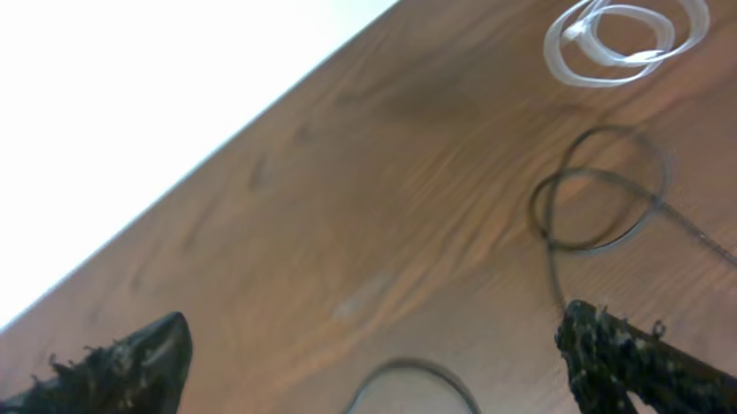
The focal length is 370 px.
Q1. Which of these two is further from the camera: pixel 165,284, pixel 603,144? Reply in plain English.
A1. Of pixel 165,284 and pixel 603,144, the one farther from the camera is pixel 165,284.

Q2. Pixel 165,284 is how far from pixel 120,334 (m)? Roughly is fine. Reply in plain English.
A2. A straight line from pixel 120,334 to pixel 165,284 would be 0.10 metres long.

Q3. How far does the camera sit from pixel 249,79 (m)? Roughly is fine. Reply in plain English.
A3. The camera sees pixel 249,79 at a depth of 0.50 metres.

